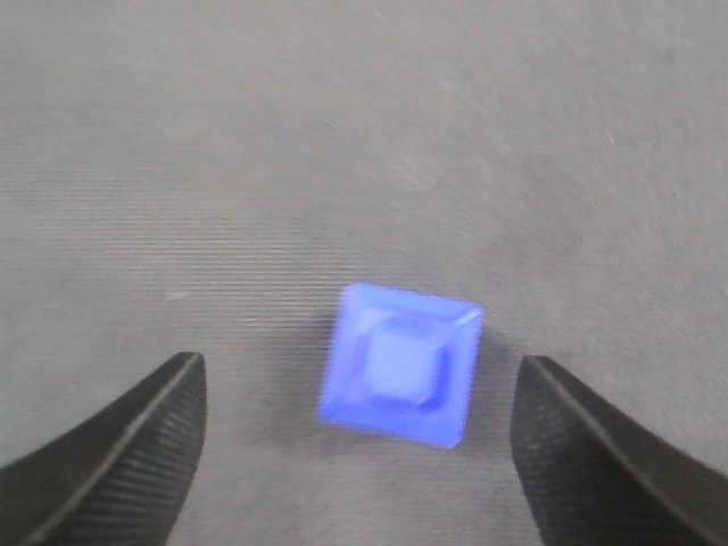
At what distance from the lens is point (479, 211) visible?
0.881ft

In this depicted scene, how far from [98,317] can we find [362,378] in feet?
0.519

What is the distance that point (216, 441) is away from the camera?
10.16 inches

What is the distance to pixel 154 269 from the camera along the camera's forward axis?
277mm

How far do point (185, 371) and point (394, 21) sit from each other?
0.785 feet

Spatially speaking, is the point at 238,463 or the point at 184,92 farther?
the point at 184,92

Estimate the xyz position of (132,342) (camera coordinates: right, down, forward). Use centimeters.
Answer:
(-11.0, 4.2, 27.0)

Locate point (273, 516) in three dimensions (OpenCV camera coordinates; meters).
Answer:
(-0.039, 0.116, 0.251)

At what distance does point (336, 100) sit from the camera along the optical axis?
11.24 inches

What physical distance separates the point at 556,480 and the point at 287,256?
19.2cm

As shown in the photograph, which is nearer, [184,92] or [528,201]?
[528,201]

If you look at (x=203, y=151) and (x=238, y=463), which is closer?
(x=238, y=463)

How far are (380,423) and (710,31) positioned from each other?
25.0 centimetres

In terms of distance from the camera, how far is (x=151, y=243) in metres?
0.279

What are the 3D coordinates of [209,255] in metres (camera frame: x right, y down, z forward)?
(-0.075, 0.000, 0.276)

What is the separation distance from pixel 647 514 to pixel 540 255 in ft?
0.658

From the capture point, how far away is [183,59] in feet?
0.976

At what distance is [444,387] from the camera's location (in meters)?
0.185

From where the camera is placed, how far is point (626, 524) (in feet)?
0.246

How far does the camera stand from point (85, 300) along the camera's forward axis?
0.906 feet

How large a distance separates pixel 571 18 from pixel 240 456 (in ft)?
0.871
